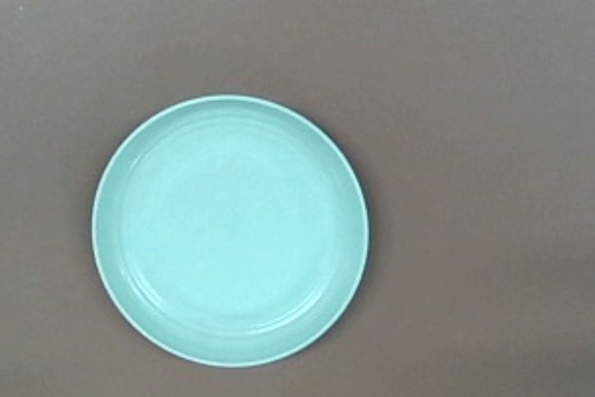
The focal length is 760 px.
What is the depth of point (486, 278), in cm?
56.8
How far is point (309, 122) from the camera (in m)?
0.545
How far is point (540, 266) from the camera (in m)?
0.565
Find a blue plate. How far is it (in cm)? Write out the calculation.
Pixel: (232, 223)
Edge pixels: (93, 231), (368, 231)
Apparent size = 368 - 93 = 275 px
Physical size ≈ 19.7 cm
Depth = focal length · physical size / apparent size = 760 · 19.7 / 275 = 54.4 cm
